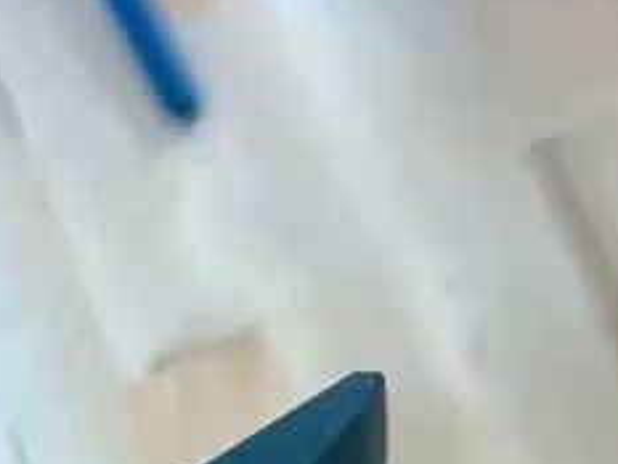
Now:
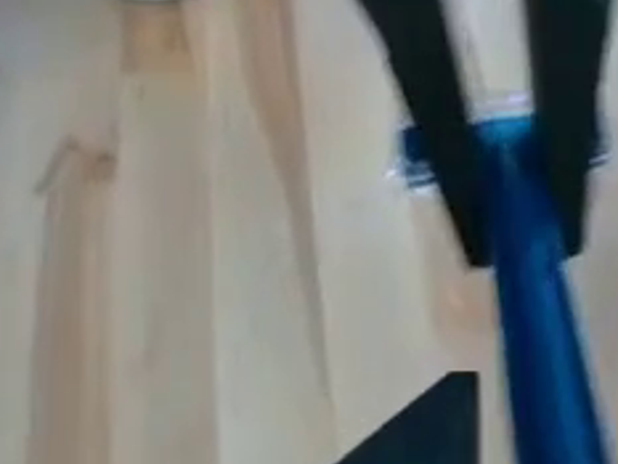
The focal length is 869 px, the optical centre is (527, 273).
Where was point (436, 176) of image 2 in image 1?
moved
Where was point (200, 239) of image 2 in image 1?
out of view
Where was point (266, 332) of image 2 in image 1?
out of view
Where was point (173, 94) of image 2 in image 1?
out of view
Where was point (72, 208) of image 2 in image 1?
out of view
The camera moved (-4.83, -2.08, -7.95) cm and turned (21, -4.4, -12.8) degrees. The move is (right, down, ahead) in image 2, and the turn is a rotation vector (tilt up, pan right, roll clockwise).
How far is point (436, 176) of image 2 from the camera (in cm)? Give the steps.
In image 1: it moved, so can't triangulate
Depth by eye ≈ 13.5 cm
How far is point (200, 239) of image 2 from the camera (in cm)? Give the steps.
In image 1: out of view, so can't triangulate
Depth by eye ≈ 38.4 cm
